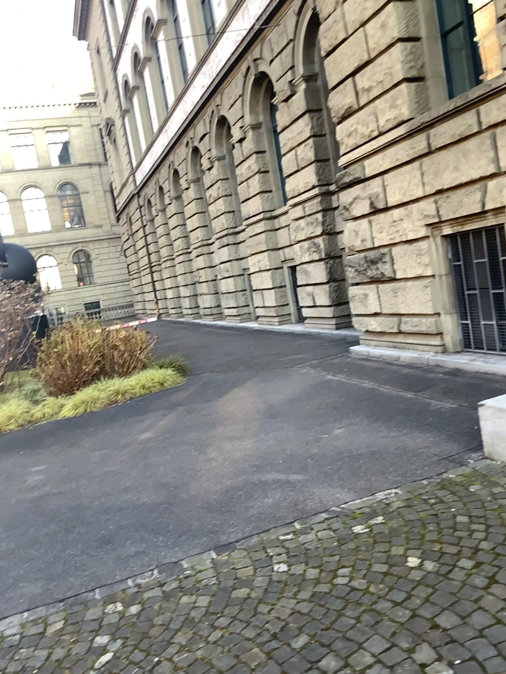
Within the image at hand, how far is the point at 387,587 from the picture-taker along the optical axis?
8.93 ft

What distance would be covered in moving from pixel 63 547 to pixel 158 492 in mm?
892

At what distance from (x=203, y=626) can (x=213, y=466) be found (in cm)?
231

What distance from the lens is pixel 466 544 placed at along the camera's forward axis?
297 centimetres

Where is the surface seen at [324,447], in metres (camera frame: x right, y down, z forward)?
(0.64, 1.05, 4.95)

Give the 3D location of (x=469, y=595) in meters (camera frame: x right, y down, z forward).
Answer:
(0.99, 1.21, 2.55)

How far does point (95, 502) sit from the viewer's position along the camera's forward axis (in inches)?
179

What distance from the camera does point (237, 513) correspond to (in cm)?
392

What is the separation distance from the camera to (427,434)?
15.3 ft

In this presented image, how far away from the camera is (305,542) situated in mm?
3322

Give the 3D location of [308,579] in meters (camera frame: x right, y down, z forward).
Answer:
(0.30, 1.31, 2.91)

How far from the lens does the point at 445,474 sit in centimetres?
388

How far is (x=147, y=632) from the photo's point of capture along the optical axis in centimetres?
273

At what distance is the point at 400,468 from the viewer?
4172 millimetres

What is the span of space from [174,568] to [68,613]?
612 millimetres
